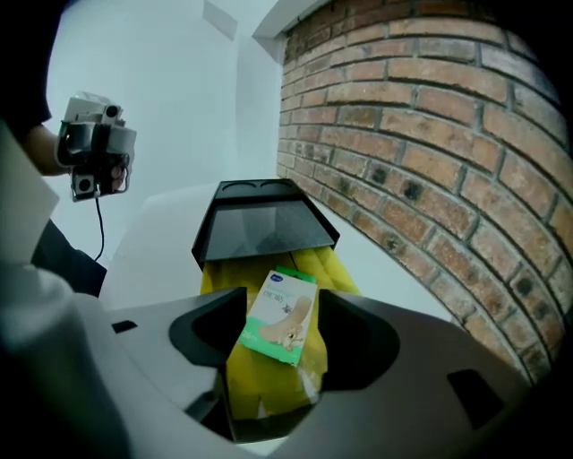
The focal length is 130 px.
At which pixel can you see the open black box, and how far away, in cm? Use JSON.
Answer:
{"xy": [263, 229], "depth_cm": 21.7}

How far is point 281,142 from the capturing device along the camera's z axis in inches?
22.28

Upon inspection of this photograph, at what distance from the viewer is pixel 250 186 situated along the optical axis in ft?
1.028

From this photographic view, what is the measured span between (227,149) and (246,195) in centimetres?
41.3

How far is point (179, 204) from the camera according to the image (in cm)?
40.7

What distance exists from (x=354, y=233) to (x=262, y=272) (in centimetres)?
25.8

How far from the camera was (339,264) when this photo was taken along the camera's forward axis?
0.192 meters

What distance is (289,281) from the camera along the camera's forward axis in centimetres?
18.5

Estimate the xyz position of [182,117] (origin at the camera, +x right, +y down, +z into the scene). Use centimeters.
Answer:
(-41.0, -43.4, 36.7)

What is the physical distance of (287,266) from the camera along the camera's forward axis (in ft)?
0.725

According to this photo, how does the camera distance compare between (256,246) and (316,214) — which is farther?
(316,214)

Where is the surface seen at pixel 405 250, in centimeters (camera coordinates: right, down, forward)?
(25.6, 4.9, 23.3)

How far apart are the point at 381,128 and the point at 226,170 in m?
0.599

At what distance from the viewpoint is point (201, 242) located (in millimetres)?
174

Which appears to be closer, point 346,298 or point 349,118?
point 346,298

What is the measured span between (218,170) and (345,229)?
0.572m

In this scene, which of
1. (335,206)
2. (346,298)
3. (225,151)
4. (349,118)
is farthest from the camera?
(225,151)

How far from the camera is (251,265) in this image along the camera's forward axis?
215mm
